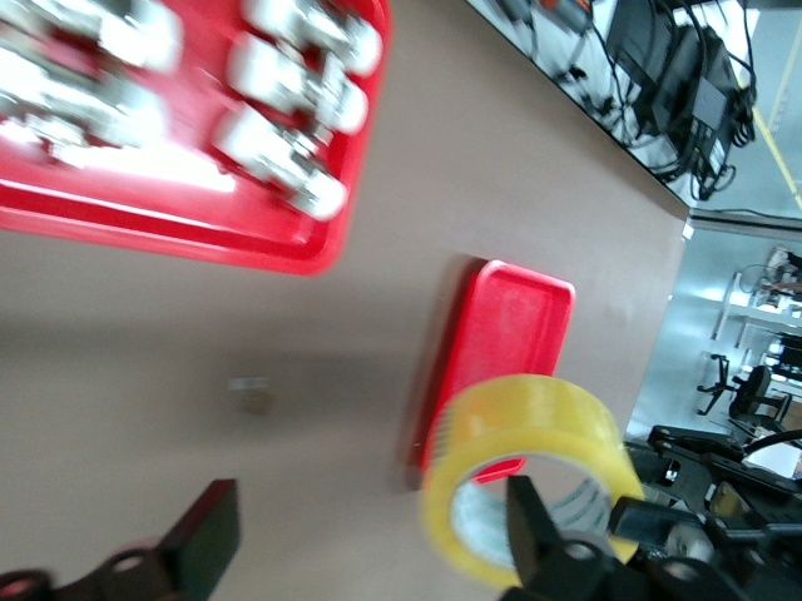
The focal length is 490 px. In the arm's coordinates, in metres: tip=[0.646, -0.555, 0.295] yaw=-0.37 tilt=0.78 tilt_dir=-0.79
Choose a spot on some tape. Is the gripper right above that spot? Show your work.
Tape: pixel (510, 416)
Where the gripper would land: (126, 284)
Error right in the picture ~ 0.142 m
Error up in the picture ~ -0.059 m
Picture right, in the arm's axes = (cos(yaw), sin(yaw)) = (cos(-0.37), sin(-0.37)) = (0.932, -0.362)
Picture up, in the arm's axes = (-sin(yaw), cos(yaw)) = (0.362, 0.932)
Move = error right * picture right + error up * picture up = 0.142 * (0.932, -0.362) + (-0.059) * (0.362, 0.932) = (0.111, -0.106) m
Target = tip + move = (0.646, -0.555) + (0.111, -0.106) = (0.757, -0.661) m
Length of the move = sqrt(0.111**2 + (-0.106)**2) = 0.153 m
Lined up (within 0.02 m)? 0.153 >= 0.02, so no
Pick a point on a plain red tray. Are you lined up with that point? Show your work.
Plain red tray: pixel (166, 199)
Where the gripper would land: (126, 284)
Error right in the picture ~ 0.041 m
Error up in the picture ~ 0.061 m
Picture right, in the arm's axes = (cos(yaw), sin(yaw)) = (cos(-0.37), sin(-0.37)) = (0.932, -0.362)
Picture up, in the arm's axes = (-sin(yaw), cos(yaw)) = (0.362, 0.932)
Move = error right * picture right + error up * picture up = 0.041 * (0.932, -0.362) + 0.061 * (0.362, 0.932) = (0.060, 0.042) m
Target = tip + move = (0.646, -0.555) + (0.060, 0.042) = (0.706, -0.513) m
Length of the move = sqrt(0.060**2 + 0.042**2) = 0.073 m
Lined up (within 0.02 m)? 0.073 >= 0.02, so no
